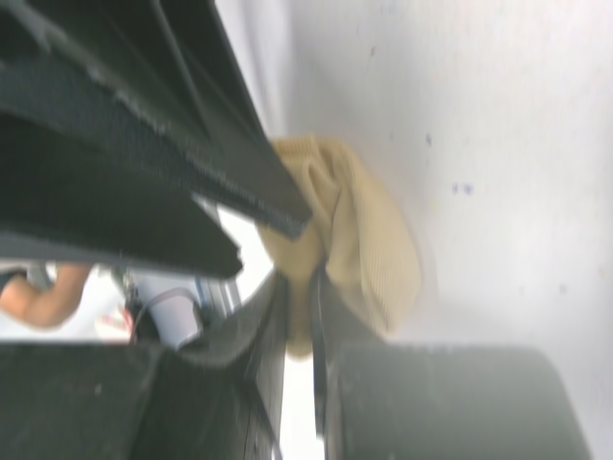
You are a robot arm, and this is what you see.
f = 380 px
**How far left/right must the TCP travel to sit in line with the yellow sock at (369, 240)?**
Right 2.1 centimetres

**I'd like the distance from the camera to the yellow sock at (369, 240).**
10.9 centimetres

